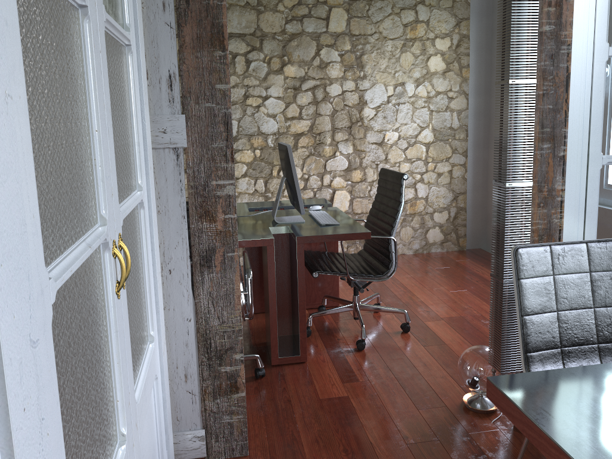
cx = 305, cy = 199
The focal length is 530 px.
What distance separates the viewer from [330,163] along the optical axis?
4.99 meters

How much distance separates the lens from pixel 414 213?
522 cm

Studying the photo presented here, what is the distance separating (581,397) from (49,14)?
1423mm

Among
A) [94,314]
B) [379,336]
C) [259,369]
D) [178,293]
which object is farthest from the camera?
[379,336]

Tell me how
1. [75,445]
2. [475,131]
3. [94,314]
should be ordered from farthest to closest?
1. [475,131]
2. [94,314]
3. [75,445]

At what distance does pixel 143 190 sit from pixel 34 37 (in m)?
0.83

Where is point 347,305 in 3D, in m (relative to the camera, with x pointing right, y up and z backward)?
(0.27, -0.68, -3.42)

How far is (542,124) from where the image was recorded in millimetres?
2081

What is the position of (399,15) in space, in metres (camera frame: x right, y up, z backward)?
(0.87, 1.71, -4.91)

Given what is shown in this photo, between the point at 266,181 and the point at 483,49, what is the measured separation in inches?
96.3

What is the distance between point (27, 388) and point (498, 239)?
195 centimetres

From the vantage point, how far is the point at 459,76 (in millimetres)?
5080

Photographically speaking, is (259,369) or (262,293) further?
(262,293)

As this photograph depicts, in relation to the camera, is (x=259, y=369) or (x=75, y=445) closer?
(x=75, y=445)

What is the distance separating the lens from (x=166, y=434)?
5.63ft

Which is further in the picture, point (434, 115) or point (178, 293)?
point (434, 115)

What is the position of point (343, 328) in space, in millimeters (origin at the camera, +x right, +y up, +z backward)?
(249, -842, -3469)

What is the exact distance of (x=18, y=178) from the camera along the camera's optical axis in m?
0.54

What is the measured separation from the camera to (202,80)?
1.93 metres

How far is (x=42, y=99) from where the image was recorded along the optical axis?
2.35ft

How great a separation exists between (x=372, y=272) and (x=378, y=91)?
230cm

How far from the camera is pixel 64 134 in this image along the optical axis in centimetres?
81

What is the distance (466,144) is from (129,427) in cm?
463
